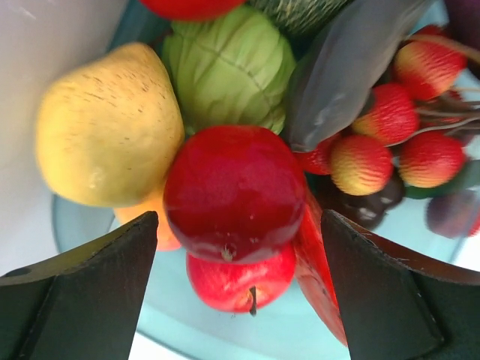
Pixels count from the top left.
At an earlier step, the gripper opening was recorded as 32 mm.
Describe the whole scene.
Fruit and vegetable shapes are heaped together on a pale bluish surface, with round red ones in the middle, a leafy green one above and a rounded yellow one on the left. A bunch of small bumpy red and yellow pieces lies on the right, near some dark shapes. Two gripper fingers come in from the lower corners.
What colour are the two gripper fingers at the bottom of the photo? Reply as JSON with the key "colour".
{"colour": "black"}
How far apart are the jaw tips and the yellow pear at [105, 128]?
Approx. 0.074 metres
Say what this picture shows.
A close view of a pile of colourful fruit and vegetable shapes on a pale surface, with two gripper fingers reaching in from below.
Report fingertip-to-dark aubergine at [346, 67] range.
Approx. 0.096 metres
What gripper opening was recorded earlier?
The recorded gripper opening was 32 mm.
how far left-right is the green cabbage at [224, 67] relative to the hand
0.008 metres left
